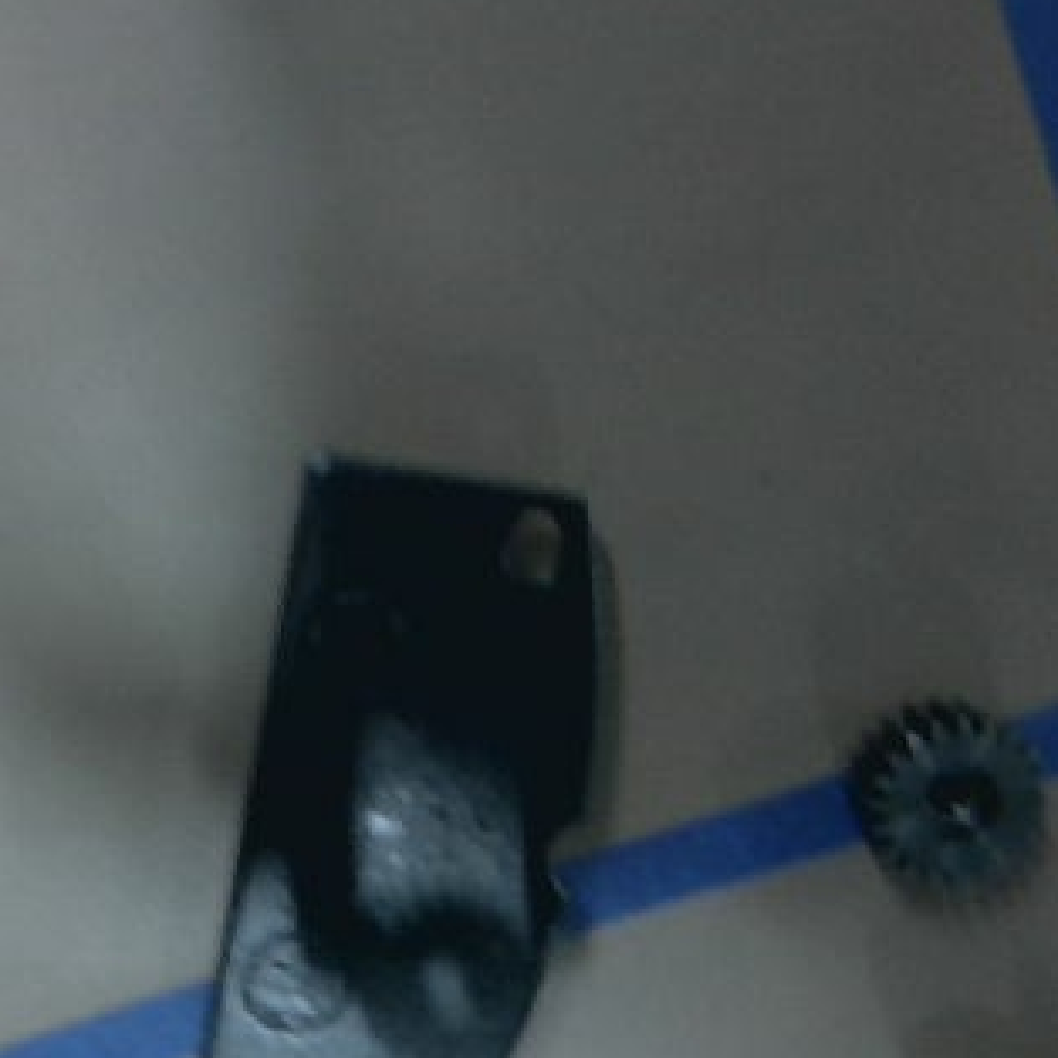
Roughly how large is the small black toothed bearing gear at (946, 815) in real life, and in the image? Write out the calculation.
Actual size ≈ 2.5 cm
Endpoints: (946, 701), (946, 897)
Size in the image = 897 - 701 = 196 px
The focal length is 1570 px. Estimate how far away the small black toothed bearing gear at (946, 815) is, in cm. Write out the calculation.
Depth = focal length * actual size / size in the image = 1570 * 2.5 / 196 = 20.0 cm
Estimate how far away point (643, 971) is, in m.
0.204
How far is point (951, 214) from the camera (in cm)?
18.7
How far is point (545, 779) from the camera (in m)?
0.190
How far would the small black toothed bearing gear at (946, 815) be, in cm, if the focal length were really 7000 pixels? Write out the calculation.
Depth = focal length * actual size / size in the image = 7000 * 2.5 / 196 = 89.3 cm
